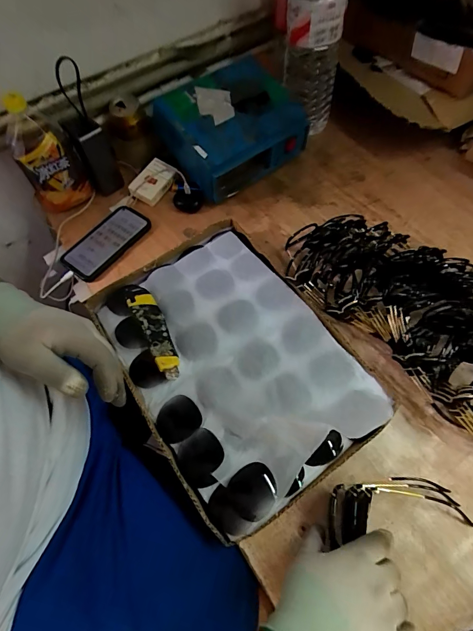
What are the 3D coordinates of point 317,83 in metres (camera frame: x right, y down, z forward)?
(0.153, -0.440, 0.664)

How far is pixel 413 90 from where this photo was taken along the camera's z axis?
679mm

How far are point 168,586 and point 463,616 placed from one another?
0.32 m

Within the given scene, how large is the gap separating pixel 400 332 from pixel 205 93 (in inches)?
20.79

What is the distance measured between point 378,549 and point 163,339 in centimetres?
34.8

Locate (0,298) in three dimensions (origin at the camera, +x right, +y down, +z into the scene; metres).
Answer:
(-0.234, -0.017, 0.346)

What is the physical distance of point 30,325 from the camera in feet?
1.08

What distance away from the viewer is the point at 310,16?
581 mm

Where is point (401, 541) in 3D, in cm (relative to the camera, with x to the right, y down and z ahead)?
(19.4, 26.7, 41.3)

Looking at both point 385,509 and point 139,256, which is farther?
point 139,256

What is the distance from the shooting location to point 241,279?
548 millimetres

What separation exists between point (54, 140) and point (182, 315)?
36.7cm

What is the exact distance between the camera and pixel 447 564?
0.40 metres

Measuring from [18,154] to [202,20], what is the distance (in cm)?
61.3

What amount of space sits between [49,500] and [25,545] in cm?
4.3

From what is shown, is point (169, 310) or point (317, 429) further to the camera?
point (169, 310)

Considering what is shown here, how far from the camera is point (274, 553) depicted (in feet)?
1.36

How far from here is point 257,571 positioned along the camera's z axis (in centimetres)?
40.8

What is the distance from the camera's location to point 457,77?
2.154 feet

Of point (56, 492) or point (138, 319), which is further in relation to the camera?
point (138, 319)

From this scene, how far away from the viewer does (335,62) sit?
680 mm

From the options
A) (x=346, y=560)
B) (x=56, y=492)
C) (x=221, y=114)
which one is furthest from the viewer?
(x=221, y=114)

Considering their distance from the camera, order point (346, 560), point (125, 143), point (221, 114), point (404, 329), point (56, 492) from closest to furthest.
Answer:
point (346, 560), point (56, 492), point (404, 329), point (221, 114), point (125, 143)
